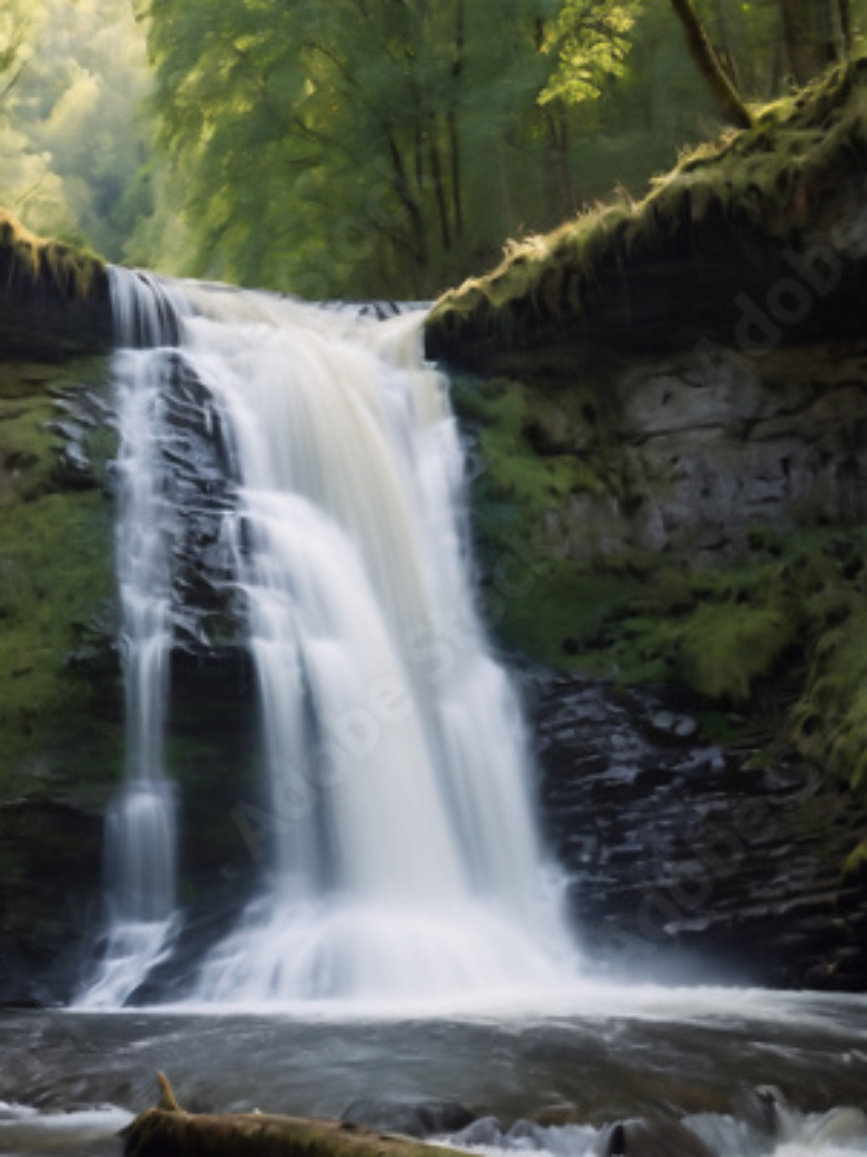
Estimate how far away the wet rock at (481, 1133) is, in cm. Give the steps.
Endpoints: (451, 1139), (505, 1139)
Real size ≈ 19.9 cm
Size in pixels = 505 − 451 = 54 px
Focal length ≈ 1240 px
Distance from the camera = focal length × real size ÷ size in pixels = 1240 × 19.9 ÷ 54 = 457.0 cm
